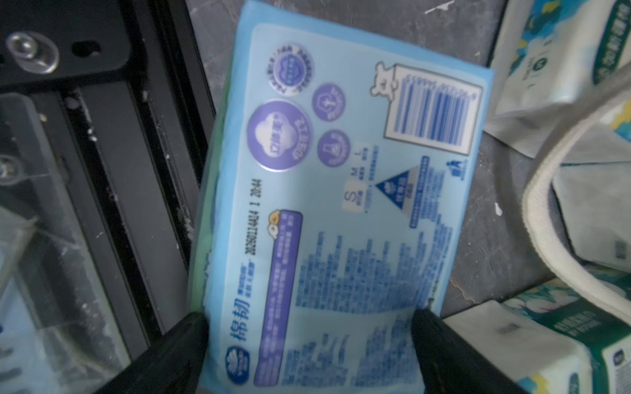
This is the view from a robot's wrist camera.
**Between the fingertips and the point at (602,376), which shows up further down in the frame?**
the point at (602,376)

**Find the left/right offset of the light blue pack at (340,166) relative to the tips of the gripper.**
10 millimetres right

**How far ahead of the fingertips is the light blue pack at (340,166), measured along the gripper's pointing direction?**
8 millimetres

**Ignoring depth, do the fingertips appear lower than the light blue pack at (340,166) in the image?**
yes

